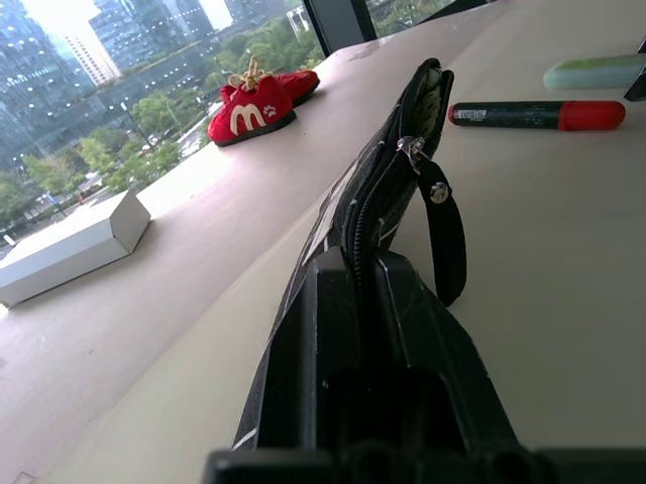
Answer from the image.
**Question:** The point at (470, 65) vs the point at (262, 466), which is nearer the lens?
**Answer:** the point at (262, 466)

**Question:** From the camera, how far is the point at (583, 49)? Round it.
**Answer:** 31 cm

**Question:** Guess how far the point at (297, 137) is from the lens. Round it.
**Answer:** 43 cm

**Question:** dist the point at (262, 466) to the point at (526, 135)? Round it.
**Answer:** 27 cm

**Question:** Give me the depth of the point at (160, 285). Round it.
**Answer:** 30 cm

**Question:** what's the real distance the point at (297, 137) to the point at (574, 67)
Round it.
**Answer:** 25 cm

